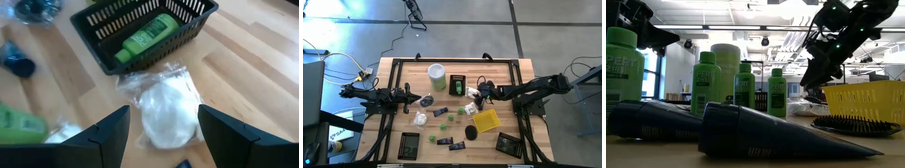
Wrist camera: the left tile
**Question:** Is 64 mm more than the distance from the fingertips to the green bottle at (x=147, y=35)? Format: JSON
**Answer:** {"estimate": false}

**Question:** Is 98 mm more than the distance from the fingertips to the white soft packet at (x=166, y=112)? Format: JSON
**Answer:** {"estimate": true}

